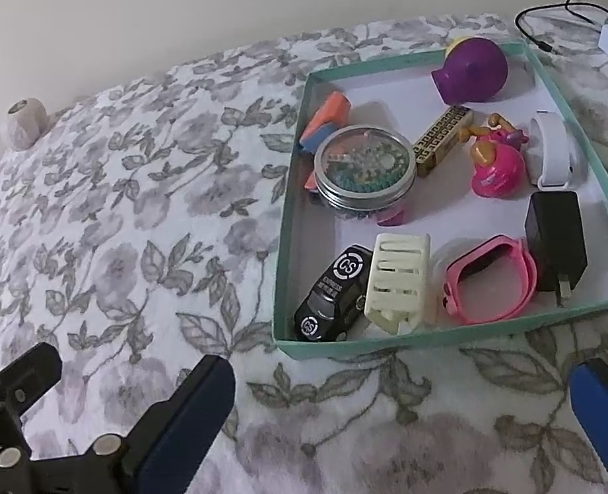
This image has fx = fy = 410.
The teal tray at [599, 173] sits 221mm from the camera.
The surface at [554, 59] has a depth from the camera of 340mm.
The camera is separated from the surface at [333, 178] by 260mm.
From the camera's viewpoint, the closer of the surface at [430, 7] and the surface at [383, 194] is the surface at [383, 194].
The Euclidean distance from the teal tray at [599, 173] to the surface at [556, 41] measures 250mm.
